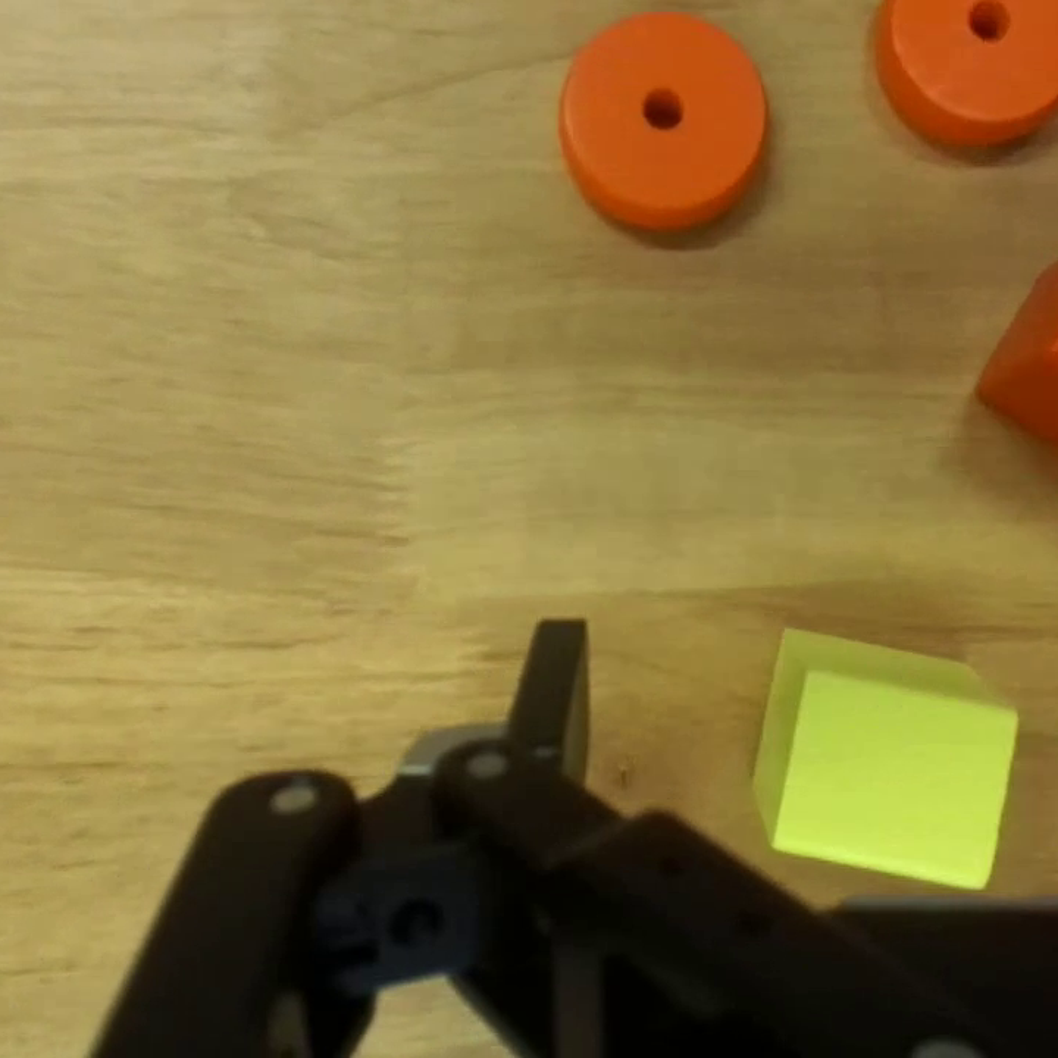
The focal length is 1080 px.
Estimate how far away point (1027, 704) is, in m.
0.19
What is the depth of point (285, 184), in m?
0.19
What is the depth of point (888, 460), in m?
0.19
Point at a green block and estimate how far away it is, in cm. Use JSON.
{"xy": [885, 744], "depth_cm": 16.2}
